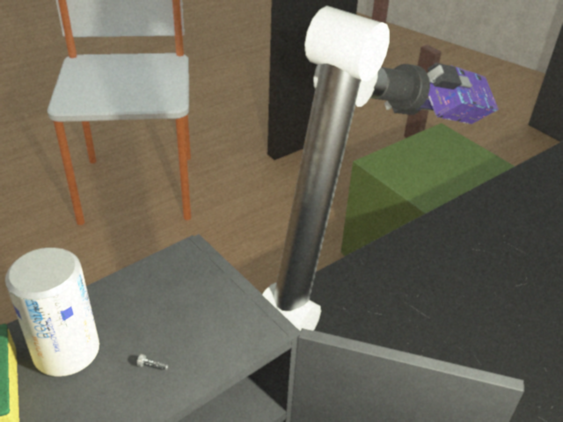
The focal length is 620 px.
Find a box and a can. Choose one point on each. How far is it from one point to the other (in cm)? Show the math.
Box: pixel (464, 99), depth ≈ 110.3 cm
Can: pixel (54, 310), depth ≈ 56.3 cm
Difference across the image ≈ 60.3 cm
Depth difference = 110.3 - 56.3 = 54.0 cm
Straight-line distance = √(difference across the image² + depth difference²) = √(60.3² + 54.0²) = 80.9 cm
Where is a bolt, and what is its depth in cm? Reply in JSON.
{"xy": [143, 361], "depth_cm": 63.4}
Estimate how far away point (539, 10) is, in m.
3.142
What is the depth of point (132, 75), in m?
2.138
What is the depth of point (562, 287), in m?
1.162
